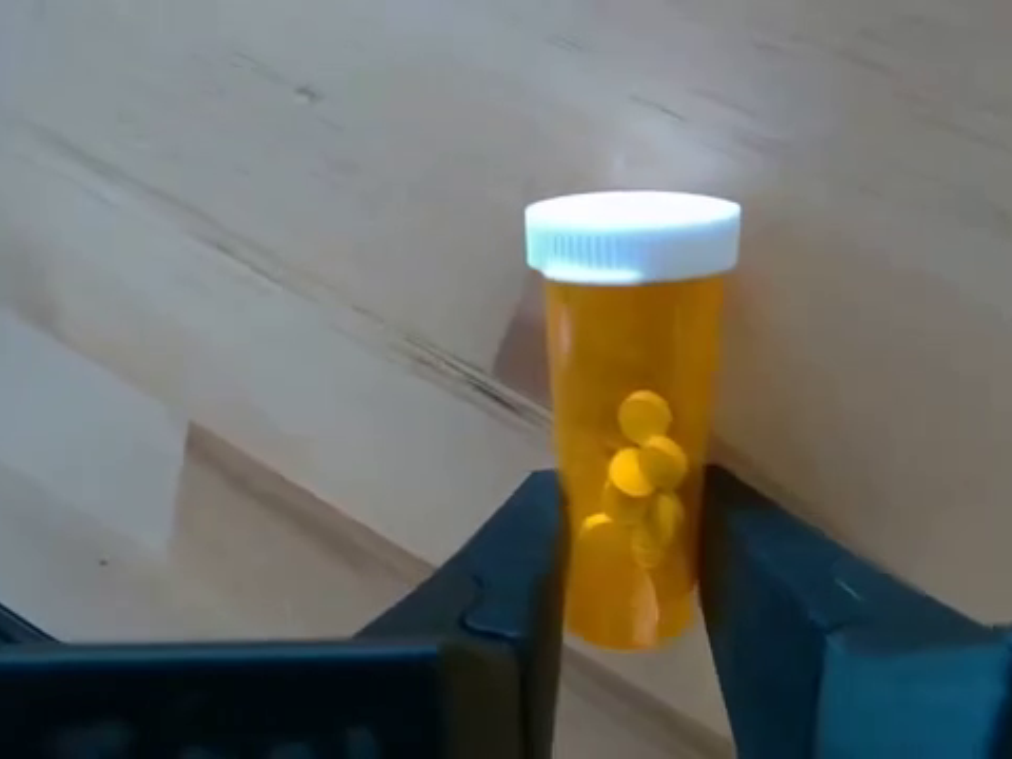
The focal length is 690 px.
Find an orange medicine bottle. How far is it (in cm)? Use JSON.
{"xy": [631, 251], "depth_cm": 7.7}
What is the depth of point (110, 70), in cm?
10.9
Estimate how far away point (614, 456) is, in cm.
8.8
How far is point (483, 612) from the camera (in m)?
0.063
